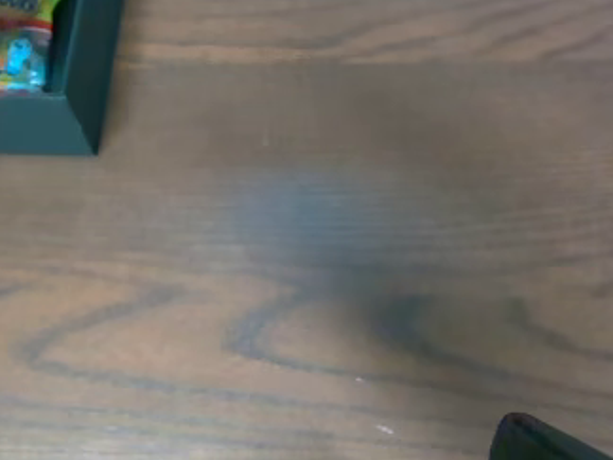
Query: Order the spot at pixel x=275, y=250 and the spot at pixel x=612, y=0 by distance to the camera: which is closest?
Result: the spot at pixel x=275, y=250
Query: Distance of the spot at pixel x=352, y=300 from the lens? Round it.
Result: approx. 0.41 m
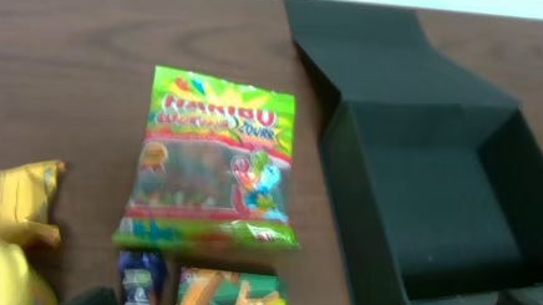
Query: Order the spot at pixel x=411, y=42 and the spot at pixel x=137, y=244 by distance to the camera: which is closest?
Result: the spot at pixel x=137, y=244
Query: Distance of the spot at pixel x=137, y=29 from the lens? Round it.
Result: approx. 0.46 m
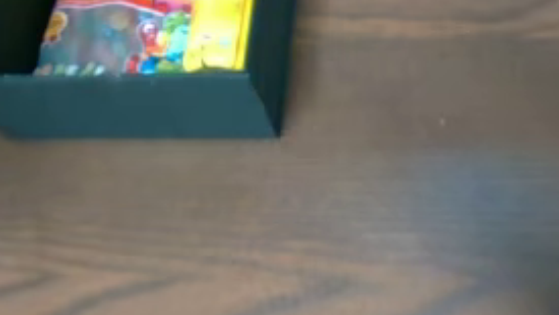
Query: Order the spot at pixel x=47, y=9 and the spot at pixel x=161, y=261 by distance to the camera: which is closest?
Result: the spot at pixel x=161, y=261
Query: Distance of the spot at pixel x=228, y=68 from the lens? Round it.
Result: approx. 0.47 m
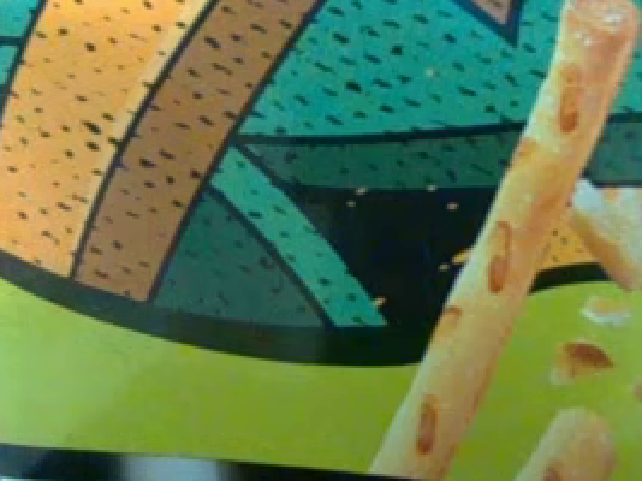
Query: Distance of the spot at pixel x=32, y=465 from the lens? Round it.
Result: approx. 0.06 m
